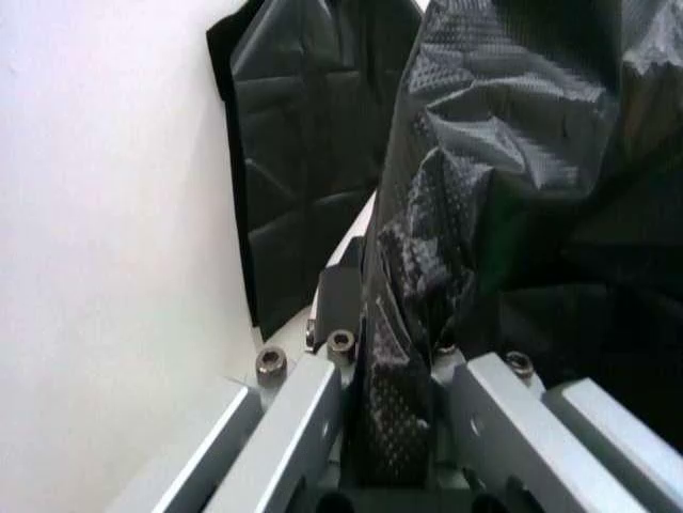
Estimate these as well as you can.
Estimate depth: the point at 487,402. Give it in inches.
about 2.9 in
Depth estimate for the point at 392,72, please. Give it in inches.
about 18.3 in
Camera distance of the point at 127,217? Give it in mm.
about 361 mm
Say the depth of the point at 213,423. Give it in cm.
about 7.2 cm
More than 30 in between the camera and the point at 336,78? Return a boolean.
false
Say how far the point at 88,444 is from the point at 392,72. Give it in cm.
about 50.7 cm
